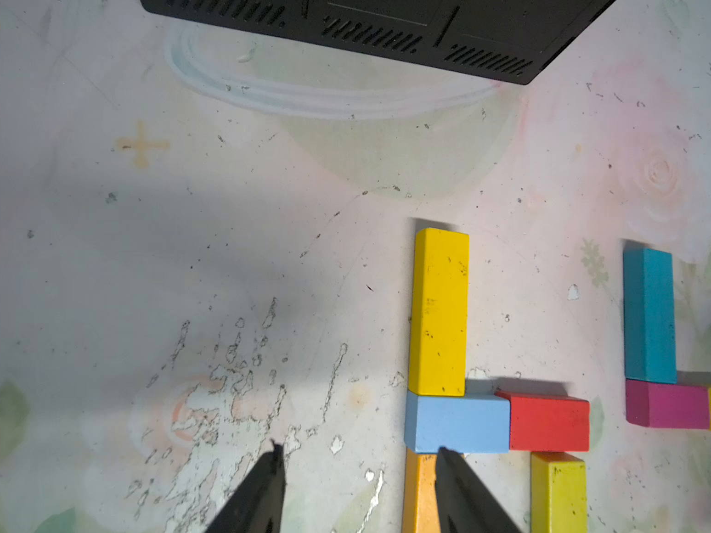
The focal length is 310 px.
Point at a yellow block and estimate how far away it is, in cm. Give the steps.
Location: (437, 365)
Edge pixels: (411, 311), (467, 313)
Size in the image = sqrt((467 - 411)**2 + (313 - 311)**2) = 56 px
Real size ~ 3.3 cm
Distance = focal length * real size / size in the image = 310 * 3.3 / 56 = 18.3 cm
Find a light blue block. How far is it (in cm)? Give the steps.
Location: (465, 424)
Edge pixels: (405, 422), (509, 426)
Size in the image = sqrt((509 - 405)**2 + (426 - 422)**2) = 104 px
Real size ~ 6.2 cm
Distance = focal length * real size / size in the image = 310 * 6.2 / 104 = 18.5 cm
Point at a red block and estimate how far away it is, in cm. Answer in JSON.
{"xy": [547, 420], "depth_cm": 19.0}
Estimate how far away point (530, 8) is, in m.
0.171
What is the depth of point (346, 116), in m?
0.191
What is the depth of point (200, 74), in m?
0.172
